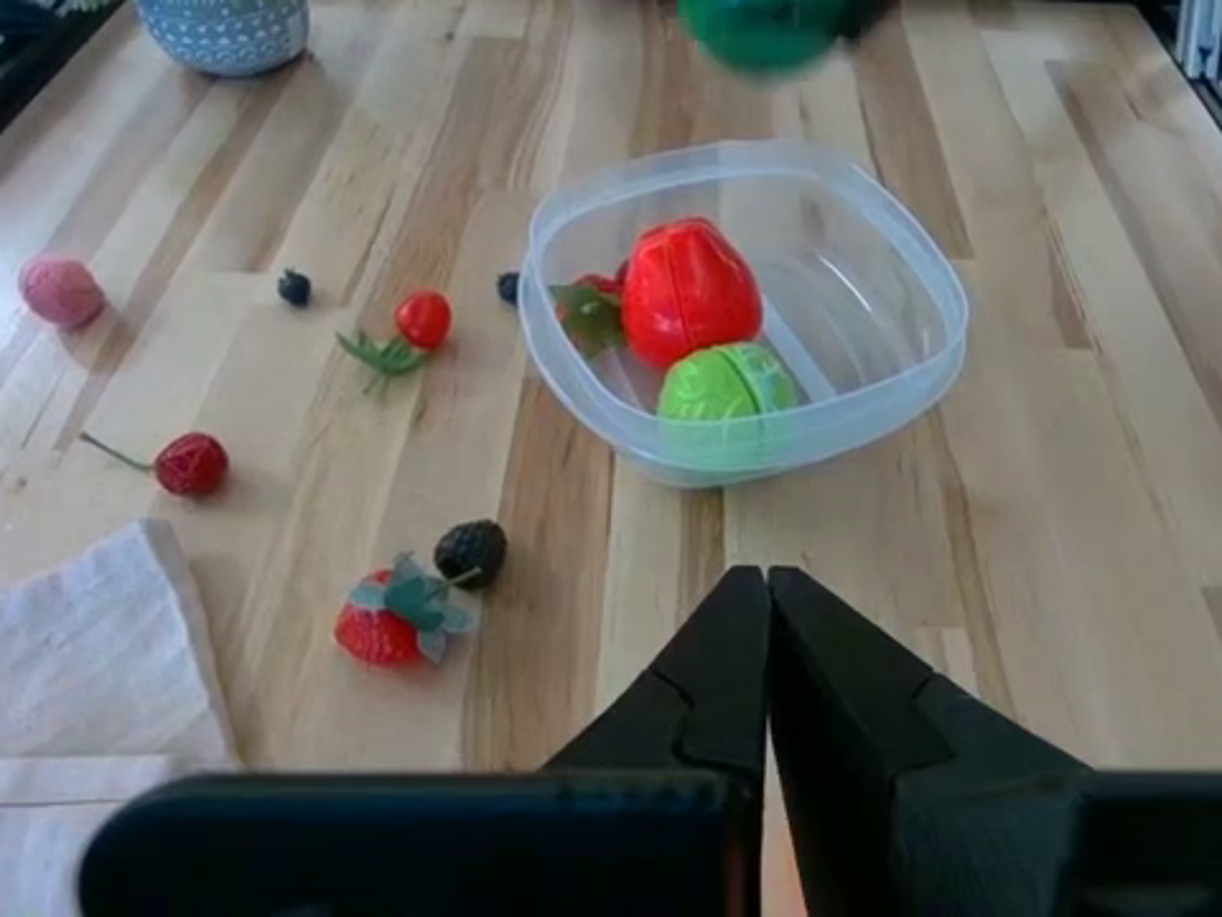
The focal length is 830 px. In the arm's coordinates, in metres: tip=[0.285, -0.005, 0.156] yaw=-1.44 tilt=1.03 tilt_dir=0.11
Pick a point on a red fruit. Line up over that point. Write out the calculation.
Red fruit: at (423, 317)
Where the gripper would land: (723, 897)
Gap right in the picture: about -0.131 m
Gap up in the picture: about 0.225 m
Picture right, in the arm's axes = (cos(yaw), sin(yaw)) = (cos(-1.44), sin(-1.44)) = (0.130, -0.991)
Picture up, in the arm's axes = (-sin(yaw), cos(yaw)) = (0.991, 0.130)
Move = gap right * picture right + gap up * picture up = -0.131 * (0.130, -0.991) + 0.225 * (0.991, 0.130) = (0.206, 0.159) m
Goal = tip + move = (0.285, -0.005) + (0.206, 0.159) = (0.491, 0.154) m
Length of the move = sqrt(0.206^2 + 0.159^2) = 0.260 m
Lined up to begin with (within 0.02 m)? 0.260 >= 0.02, so no
